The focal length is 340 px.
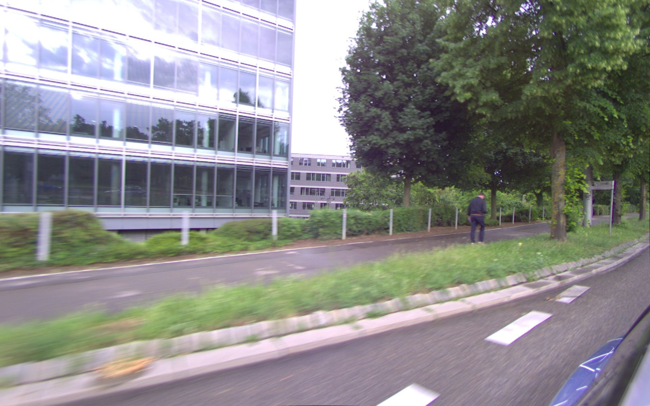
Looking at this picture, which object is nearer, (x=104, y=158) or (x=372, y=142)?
(x=372, y=142)

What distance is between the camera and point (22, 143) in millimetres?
18740

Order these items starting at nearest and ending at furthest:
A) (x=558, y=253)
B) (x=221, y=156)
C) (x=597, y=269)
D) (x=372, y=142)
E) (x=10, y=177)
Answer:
(x=597, y=269)
(x=558, y=253)
(x=372, y=142)
(x=10, y=177)
(x=221, y=156)

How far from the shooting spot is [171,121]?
22.6 metres

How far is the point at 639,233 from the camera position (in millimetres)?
14102

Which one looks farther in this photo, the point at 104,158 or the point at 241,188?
the point at 241,188

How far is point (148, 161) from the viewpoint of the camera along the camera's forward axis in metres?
21.8

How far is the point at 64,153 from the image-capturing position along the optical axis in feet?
64.9

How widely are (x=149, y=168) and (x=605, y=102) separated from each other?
28.0 m

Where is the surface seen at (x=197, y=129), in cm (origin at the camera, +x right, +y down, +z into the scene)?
(-859, -468, 2341)

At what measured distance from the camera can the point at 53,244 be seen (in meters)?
6.33

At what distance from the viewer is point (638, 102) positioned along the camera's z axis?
10.1 m

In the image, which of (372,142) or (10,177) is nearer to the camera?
(372,142)

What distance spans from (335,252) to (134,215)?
17939mm

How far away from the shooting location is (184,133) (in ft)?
92.5

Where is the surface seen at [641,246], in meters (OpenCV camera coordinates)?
(10.97, 1.57, 11.49)

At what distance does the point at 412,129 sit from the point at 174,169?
855 inches

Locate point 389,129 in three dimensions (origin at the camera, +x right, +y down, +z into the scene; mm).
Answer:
(2799, -2759, 13739)

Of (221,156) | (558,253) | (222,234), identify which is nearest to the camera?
(558,253)

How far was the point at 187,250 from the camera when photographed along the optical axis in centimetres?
774

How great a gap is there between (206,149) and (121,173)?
5.47 metres

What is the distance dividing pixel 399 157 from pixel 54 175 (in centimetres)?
1959

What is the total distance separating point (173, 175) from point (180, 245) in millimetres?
16610
